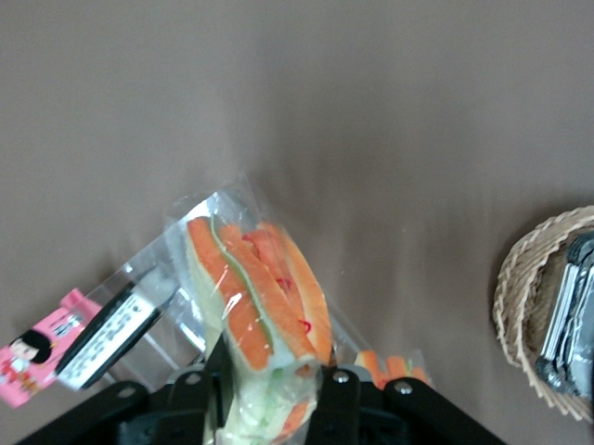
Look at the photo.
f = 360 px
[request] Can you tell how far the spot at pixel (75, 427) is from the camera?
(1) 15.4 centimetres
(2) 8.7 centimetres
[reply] 2
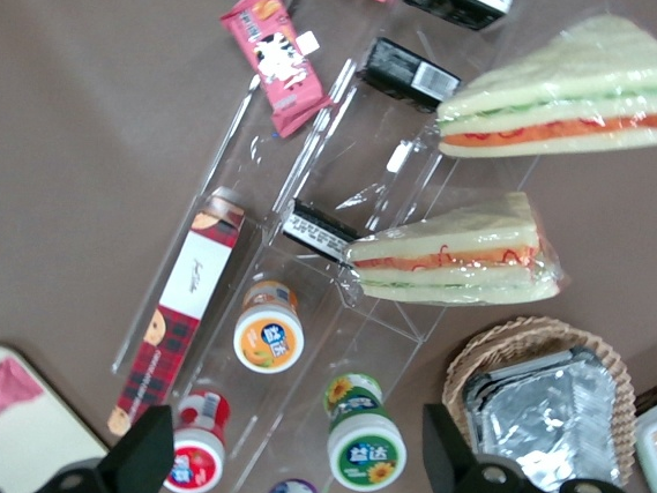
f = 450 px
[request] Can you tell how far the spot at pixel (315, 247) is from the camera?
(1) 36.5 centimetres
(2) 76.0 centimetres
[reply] 1
